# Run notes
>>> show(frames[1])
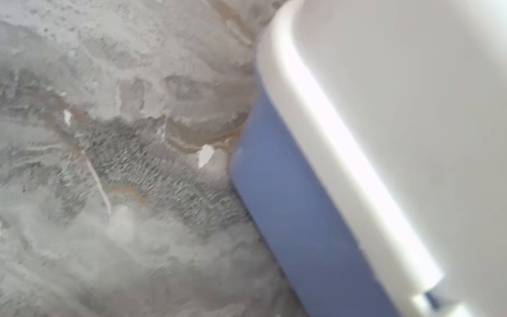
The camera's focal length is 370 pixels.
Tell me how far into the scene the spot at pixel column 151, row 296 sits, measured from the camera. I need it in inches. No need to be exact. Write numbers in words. Six inches.
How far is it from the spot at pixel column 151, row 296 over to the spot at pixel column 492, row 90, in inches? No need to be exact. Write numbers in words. Five inches.
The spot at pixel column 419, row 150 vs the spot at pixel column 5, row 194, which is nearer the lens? The spot at pixel column 419, row 150.
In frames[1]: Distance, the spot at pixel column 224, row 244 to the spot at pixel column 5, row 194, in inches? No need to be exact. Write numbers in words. Three inches.
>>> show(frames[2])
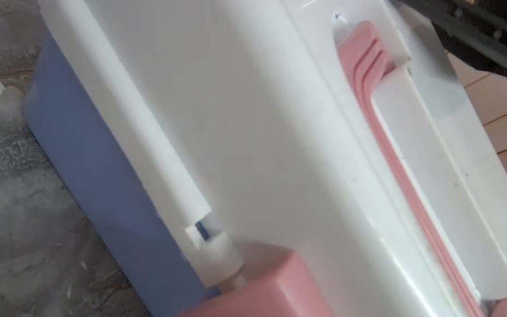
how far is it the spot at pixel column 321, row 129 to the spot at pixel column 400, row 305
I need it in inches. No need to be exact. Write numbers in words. Two inches.
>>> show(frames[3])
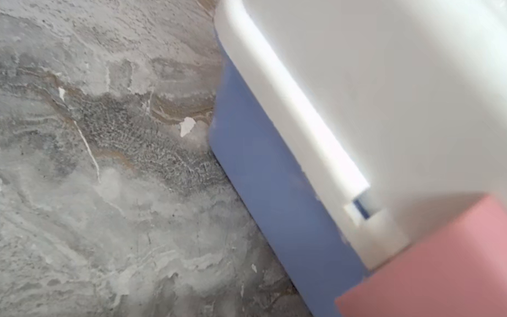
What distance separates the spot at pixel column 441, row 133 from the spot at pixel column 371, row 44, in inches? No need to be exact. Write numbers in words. One inch.
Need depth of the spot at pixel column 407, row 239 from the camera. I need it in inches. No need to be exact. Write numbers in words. Four inches.
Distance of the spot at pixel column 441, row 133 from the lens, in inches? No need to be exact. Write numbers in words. Three inches.
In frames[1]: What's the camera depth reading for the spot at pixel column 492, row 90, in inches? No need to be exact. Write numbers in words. Three inches.
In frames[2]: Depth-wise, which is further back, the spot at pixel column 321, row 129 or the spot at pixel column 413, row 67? The spot at pixel column 413, row 67.
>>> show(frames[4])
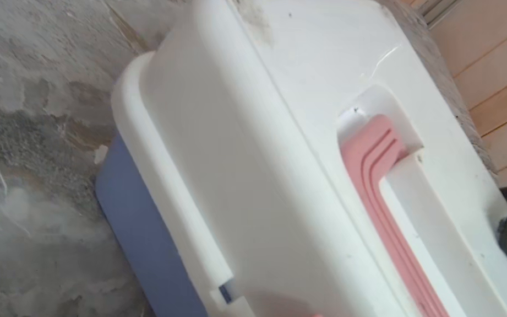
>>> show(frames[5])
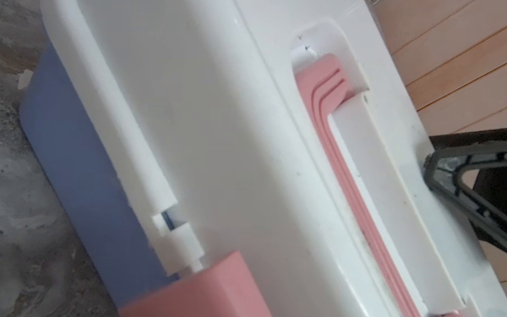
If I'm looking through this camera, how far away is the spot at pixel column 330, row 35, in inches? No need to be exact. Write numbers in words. Six inches.
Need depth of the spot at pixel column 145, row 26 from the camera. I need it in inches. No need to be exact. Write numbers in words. Five inches.
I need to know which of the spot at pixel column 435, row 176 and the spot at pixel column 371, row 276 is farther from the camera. The spot at pixel column 435, row 176.
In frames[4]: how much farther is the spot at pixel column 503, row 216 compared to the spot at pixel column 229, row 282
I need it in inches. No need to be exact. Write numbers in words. Two inches.
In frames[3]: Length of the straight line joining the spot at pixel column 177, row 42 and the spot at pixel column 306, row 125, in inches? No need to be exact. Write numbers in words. Six inches.
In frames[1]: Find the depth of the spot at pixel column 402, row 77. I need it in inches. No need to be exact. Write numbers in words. Three inches.
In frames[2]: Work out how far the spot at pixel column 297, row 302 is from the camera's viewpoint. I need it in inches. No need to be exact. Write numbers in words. Three inches.
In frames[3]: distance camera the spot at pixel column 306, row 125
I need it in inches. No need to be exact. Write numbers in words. Four inches.
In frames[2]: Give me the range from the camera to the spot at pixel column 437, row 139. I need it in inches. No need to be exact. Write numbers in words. Five inches.
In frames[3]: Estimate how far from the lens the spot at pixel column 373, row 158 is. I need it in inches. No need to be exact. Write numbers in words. Four inches.
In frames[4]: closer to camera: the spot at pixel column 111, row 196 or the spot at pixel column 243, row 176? The spot at pixel column 243, row 176.
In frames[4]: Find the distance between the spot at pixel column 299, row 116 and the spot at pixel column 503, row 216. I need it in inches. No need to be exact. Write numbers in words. Five inches.
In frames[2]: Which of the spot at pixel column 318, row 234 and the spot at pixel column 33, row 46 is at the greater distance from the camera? The spot at pixel column 33, row 46.
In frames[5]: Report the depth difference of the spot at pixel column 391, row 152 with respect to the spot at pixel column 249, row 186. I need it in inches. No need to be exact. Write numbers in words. Two inches.
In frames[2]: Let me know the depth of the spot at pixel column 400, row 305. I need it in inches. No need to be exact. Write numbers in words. Four inches.
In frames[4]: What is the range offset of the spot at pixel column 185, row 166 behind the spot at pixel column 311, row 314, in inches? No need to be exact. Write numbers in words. One inch.
